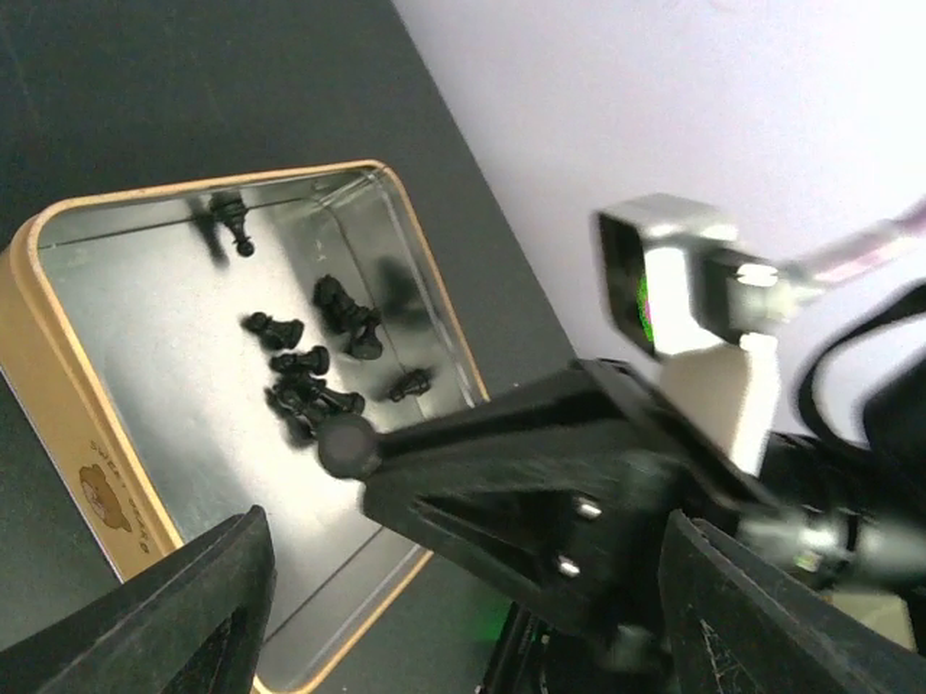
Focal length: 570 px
Test item: indicate whether the pawn seen at [278, 333] is located left or right of the gripper.
=> Left
Estimate depth: the pawn seen at [278, 333]. Give it in centimeters.
=> 27.5 cm
